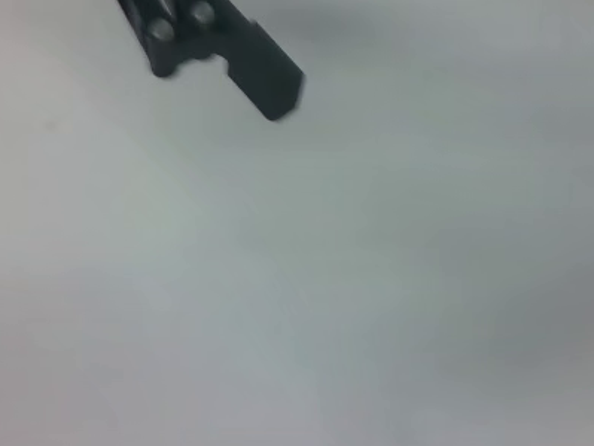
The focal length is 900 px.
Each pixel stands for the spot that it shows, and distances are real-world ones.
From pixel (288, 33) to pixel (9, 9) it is 11.2 cm.
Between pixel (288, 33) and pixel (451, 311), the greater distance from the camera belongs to pixel (288, 33).
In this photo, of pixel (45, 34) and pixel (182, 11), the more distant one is pixel (45, 34).
